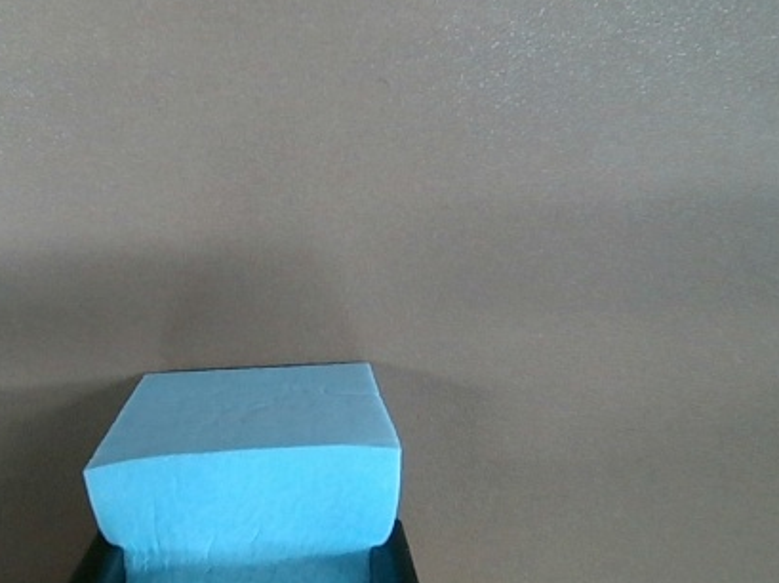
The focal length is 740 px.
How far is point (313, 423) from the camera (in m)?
0.148
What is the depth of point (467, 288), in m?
0.195
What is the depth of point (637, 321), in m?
0.197
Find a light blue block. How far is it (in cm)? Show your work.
Pixel: (246, 484)
Edge pixels: (126, 556), (377, 543)
Apparent size = √((377 - 126)² + (556 - 543)²) = 251 px
True size ≈ 4.7 cm
Distance = focal length × true size / apparent size = 740 × 4.7 / 251 = 13.9 cm
